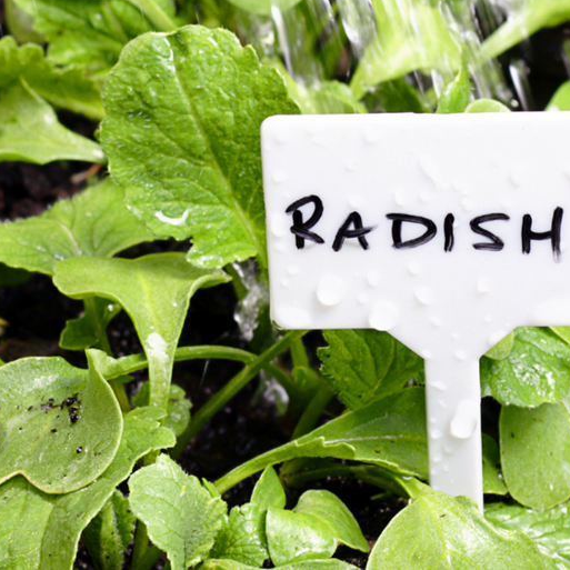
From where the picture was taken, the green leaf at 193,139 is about 9 inches away.
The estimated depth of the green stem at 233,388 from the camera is 10 inches.
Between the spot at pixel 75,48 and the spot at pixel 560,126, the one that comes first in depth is the spot at pixel 560,126.
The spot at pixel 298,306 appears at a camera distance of 8 inches.
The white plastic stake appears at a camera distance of 8 inches.
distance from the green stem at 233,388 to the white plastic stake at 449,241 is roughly 2 inches
